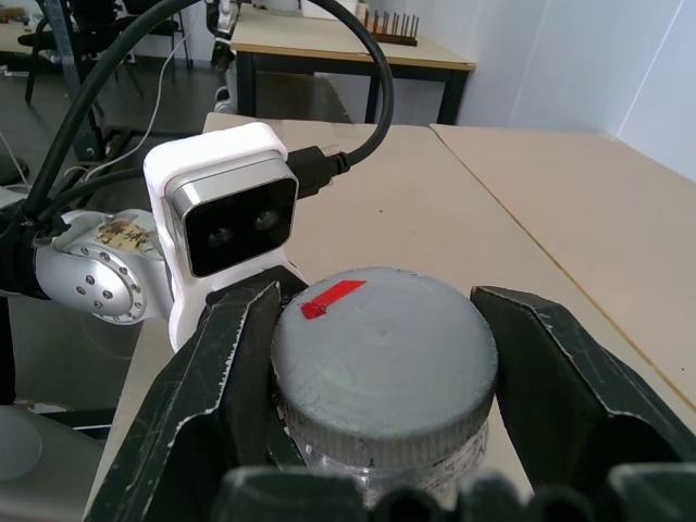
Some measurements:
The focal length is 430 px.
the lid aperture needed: 4.3 cm
